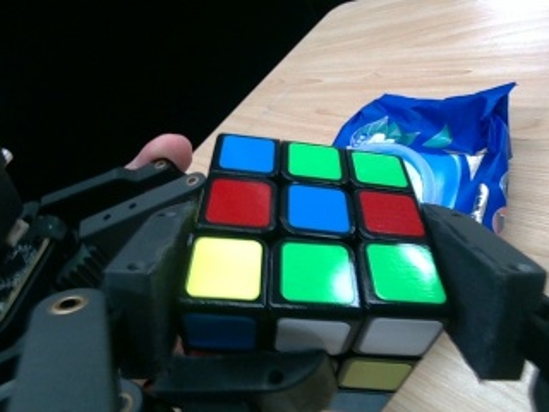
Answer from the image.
| the cube at x=311, y=232 z-depth (inches) | 4 |
| depth of the point at x=287, y=163 (inches) | 5 |
| camera-to-point at x=489, y=54 distance (inches) | 13 |
| the point at x=338, y=45 distance from viewpoint (inches) | 19 |
| distance camera to the point at x=404, y=313 (inches) | 3 |
| closer: the point at x=186, y=251 or the point at x=155, y=117 | point at x=186, y=251 |
